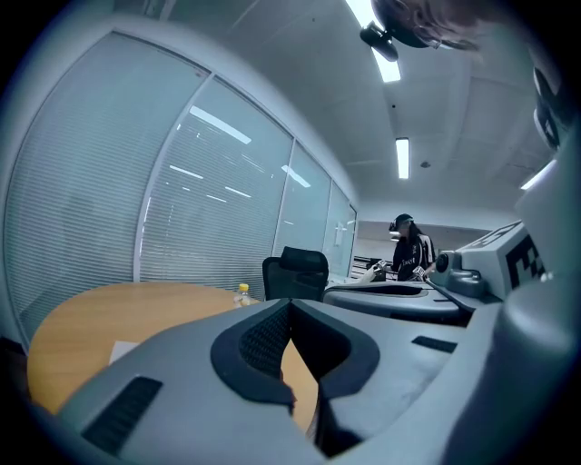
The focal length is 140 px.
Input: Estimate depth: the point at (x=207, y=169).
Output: 84.6 cm
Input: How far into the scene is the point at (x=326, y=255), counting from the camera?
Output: 238.5 cm
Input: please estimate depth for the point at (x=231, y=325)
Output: 6.3 cm
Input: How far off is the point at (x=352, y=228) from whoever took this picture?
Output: 352.3 cm
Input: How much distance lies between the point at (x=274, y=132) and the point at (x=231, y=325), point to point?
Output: 165.9 cm
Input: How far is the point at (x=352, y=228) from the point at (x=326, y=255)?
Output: 163.6 cm
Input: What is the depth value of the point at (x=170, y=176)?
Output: 66.7 cm
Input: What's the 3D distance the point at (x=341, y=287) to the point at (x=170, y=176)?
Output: 104.7 cm
